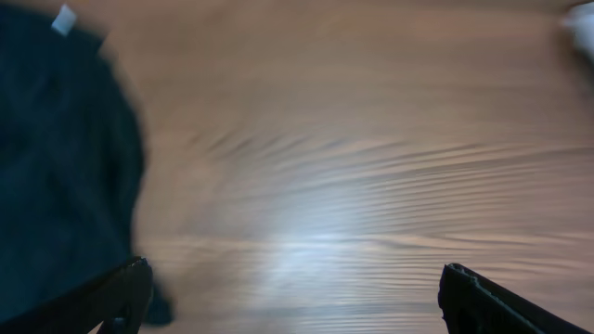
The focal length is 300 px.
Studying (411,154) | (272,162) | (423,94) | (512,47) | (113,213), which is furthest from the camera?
(512,47)

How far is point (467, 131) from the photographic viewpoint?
0.409 meters

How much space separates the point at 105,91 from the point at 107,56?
6.6 centimetres

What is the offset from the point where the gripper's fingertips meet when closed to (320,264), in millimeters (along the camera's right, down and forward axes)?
(25, 71, 229)

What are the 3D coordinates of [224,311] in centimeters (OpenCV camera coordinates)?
(-7.3, 14.2, 29.7)

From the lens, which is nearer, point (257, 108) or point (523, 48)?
point (257, 108)

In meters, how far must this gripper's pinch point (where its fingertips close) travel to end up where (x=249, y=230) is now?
0.240

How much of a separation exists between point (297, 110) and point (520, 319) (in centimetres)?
34.3

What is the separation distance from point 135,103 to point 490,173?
1.495 ft

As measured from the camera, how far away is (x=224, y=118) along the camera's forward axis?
369 mm

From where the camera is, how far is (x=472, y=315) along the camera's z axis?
7.9cm

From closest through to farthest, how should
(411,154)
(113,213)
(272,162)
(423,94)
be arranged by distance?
(113,213), (272,162), (411,154), (423,94)

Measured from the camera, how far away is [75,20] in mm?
389

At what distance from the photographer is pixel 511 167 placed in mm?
398

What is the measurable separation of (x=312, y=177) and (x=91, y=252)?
235 mm

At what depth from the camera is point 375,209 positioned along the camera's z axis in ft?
1.162

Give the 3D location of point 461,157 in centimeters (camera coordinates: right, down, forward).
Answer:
(21.5, -1.4, 39.3)

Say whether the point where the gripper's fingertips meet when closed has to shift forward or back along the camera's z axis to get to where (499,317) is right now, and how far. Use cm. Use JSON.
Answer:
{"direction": "back", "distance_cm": 2.7}

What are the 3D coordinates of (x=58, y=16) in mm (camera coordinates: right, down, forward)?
(-306, -194, 381)

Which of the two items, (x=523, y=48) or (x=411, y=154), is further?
(x=523, y=48)

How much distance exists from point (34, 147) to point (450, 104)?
1.613ft

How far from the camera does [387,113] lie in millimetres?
402

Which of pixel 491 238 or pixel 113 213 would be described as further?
pixel 491 238

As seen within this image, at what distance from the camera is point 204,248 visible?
31.5 centimetres

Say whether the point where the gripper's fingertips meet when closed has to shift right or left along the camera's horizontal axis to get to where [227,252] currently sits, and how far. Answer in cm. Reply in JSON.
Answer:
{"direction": "left", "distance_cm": 7.3}

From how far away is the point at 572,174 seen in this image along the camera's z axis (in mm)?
406

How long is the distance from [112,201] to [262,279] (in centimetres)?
16.8
